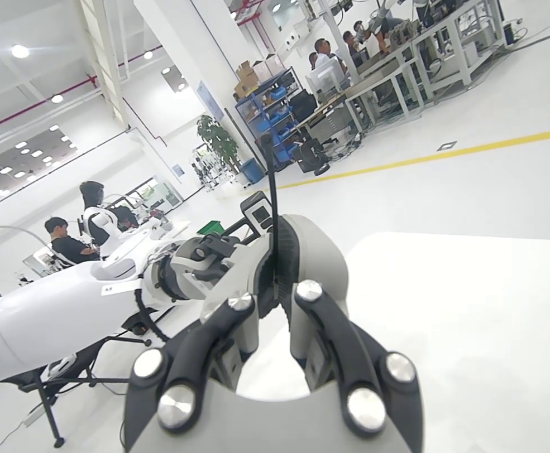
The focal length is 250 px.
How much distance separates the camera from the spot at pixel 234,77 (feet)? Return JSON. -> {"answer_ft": 14.4}
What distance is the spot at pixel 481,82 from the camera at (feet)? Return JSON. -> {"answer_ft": 9.6}
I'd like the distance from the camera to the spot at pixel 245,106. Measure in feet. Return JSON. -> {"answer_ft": 14.4}
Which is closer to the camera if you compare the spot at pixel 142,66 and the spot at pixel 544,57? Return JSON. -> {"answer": "spot at pixel 544,57"}
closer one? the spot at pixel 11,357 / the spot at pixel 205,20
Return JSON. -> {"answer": "spot at pixel 11,357"}
